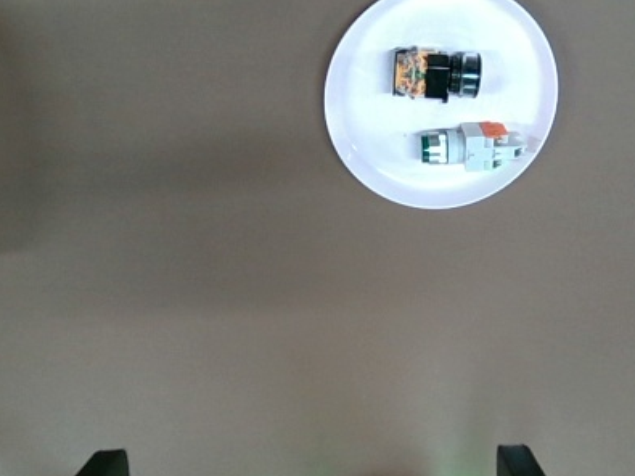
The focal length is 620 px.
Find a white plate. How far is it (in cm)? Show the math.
Location: (455, 16)
Opposite edges: (325, 94), (557, 94)
Size in pixels = 557 - 325 = 232 px
Real size ≈ 18.4 cm
Depth = focal length · real size / size in pixels = 620 · 18.4 / 232 = 49.2 cm
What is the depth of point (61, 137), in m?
0.53
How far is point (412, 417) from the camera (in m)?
0.67
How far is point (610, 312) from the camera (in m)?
0.60
